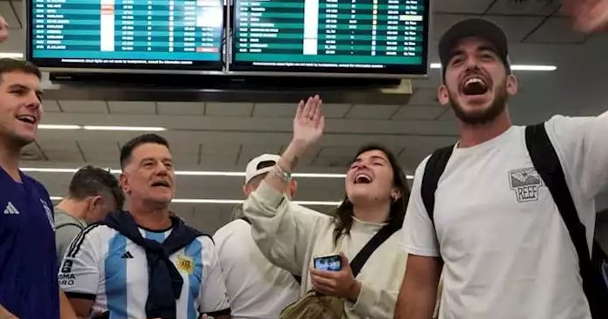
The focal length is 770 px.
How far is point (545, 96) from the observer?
9318mm

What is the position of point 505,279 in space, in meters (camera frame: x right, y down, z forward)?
(0.54, 0.33, 2.17)

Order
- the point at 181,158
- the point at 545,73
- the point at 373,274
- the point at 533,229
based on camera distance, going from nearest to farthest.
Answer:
the point at 533,229, the point at 373,274, the point at 545,73, the point at 181,158

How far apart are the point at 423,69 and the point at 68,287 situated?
5.96ft

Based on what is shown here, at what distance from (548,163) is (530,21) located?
205 inches

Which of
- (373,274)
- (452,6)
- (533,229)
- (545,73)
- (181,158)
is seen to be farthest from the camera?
(181,158)

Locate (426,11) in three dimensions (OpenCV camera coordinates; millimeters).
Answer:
(541, -663, 3585)

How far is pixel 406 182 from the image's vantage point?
342cm

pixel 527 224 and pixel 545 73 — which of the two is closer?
pixel 527 224

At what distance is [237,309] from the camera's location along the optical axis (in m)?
3.54

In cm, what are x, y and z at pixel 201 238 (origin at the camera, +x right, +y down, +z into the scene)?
(-47, 36, 348)

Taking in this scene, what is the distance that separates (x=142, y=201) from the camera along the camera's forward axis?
347 centimetres

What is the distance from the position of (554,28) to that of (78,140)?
20.9 feet

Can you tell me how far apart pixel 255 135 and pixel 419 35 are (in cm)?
697

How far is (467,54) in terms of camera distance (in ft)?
8.23

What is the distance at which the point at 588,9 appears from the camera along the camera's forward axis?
1.93 meters

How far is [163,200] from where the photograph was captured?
11.3ft

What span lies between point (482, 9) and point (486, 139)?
15.3ft

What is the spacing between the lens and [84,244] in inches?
125

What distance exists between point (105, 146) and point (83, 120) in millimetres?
1331

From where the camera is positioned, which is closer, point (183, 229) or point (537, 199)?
point (537, 199)

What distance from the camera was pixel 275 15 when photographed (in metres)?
3.49

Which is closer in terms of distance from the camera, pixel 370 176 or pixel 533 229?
pixel 533 229
